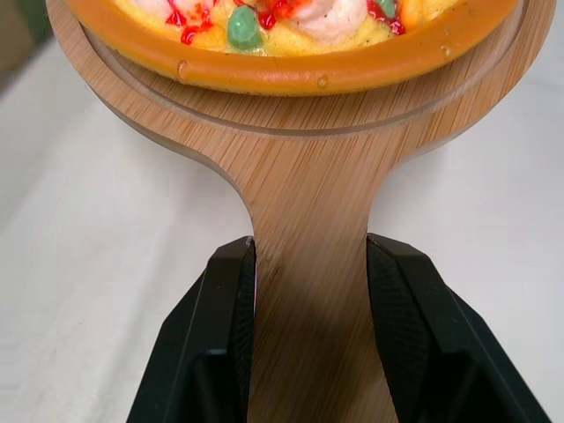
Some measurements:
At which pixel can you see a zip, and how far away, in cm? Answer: can't see any zip
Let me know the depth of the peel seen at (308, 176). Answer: 9.9 centimetres
